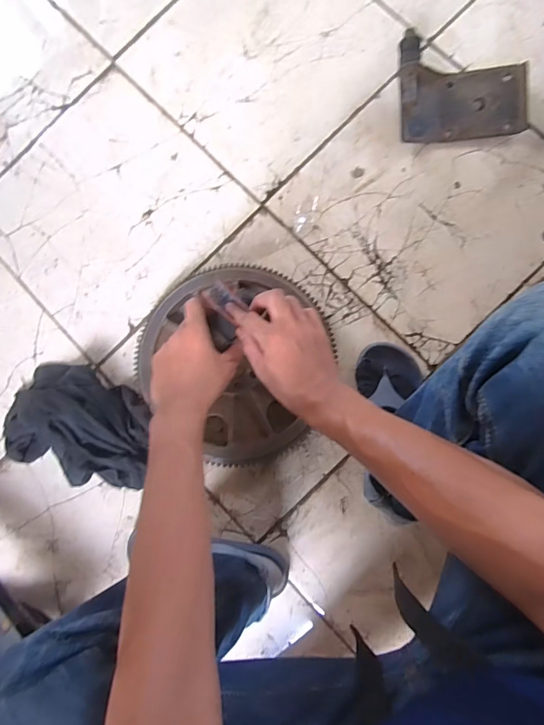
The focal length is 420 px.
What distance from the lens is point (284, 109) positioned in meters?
0.74

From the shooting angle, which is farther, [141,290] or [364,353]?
[141,290]

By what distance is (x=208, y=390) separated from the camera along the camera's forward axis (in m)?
0.42

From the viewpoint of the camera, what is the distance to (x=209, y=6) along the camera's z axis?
77.4 cm

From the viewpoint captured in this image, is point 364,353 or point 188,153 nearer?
point 364,353

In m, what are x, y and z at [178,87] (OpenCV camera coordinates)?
(-0.169, -0.494, 0.762)

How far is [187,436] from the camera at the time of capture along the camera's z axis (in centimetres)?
37.5

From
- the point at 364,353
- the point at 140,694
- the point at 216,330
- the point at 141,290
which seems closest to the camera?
the point at 140,694

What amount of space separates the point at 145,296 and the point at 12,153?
0.39 meters

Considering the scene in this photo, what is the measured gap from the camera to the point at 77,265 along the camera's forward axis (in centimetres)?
74.5

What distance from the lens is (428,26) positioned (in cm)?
74.3

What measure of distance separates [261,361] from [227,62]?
25.11 inches

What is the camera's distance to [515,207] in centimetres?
70.7

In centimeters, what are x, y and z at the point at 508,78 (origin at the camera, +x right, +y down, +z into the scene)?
(38.0, -45.8, 69.8)

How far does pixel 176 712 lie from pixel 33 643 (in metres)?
0.13

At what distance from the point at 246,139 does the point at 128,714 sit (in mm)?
786

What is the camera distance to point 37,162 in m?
0.78

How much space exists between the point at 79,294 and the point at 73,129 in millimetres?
308

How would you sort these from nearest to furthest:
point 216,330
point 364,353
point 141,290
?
1. point 216,330
2. point 364,353
3. point 141,290

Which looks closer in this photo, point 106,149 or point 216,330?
point 216,330

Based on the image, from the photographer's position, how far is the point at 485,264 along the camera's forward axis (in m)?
0.69

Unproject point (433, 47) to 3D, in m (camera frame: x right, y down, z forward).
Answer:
(0.276, -0.541, 0.741)

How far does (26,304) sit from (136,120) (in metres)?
0.39
